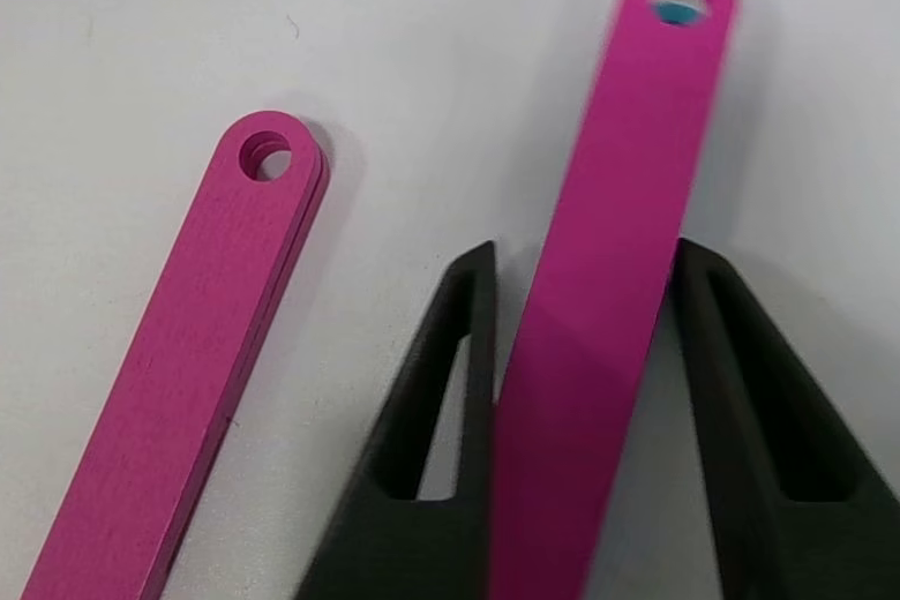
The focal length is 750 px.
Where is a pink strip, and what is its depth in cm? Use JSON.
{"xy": [608, 263], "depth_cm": 11.2}
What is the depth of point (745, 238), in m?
0.125
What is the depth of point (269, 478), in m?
0.120
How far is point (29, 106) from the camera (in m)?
0.134
